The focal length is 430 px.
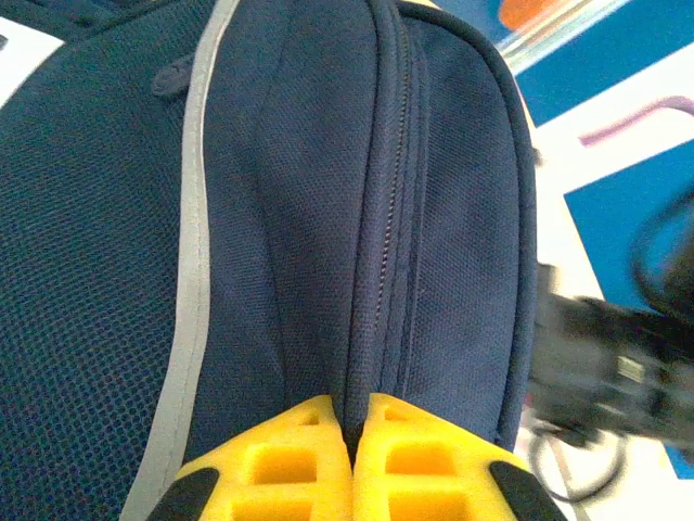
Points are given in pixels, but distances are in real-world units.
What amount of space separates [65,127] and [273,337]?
4.38 inches

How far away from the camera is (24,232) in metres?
0.13

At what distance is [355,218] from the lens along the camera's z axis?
0.289 ft

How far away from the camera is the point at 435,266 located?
100 millimetres

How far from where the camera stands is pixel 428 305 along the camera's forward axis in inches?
3.87

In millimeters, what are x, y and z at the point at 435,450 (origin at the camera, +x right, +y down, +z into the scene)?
(15, 32, 70)

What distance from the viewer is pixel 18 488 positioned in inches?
4.14

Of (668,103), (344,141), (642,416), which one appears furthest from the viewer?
(668,103)

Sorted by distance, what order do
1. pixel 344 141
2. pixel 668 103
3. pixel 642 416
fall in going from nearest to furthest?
pixel 344 141
pixel 642 416
pixel 668 103

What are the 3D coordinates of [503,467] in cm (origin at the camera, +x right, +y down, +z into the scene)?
(2.3, 3.0, 6.2)

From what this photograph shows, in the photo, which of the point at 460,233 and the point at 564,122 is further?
the point at 564,122

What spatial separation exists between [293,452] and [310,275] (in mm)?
38

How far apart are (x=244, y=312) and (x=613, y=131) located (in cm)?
65.5

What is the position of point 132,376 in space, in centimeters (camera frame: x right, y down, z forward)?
(-5.6, 3.0, 11.1)

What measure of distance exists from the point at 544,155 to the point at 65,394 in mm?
691

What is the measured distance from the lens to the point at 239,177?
0.12 meters

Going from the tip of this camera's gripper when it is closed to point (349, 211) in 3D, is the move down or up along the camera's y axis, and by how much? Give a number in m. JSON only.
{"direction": "up", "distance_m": 0.045}

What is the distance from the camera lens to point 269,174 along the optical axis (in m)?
0.11

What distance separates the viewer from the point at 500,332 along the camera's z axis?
0.10 metres

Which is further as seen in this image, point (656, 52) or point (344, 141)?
point (656, 52)

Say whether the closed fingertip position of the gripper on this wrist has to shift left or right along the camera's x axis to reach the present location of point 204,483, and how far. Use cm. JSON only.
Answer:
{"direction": "left", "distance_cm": 2.2}

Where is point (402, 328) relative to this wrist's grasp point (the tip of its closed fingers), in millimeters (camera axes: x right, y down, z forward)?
(11, -20, 0)

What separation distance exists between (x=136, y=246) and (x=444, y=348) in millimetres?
94

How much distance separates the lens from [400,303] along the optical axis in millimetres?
93

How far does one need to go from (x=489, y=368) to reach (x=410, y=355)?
2.0 cm

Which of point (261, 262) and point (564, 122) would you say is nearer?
point (261, 262)

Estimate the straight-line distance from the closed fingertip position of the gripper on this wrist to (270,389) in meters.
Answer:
0.02
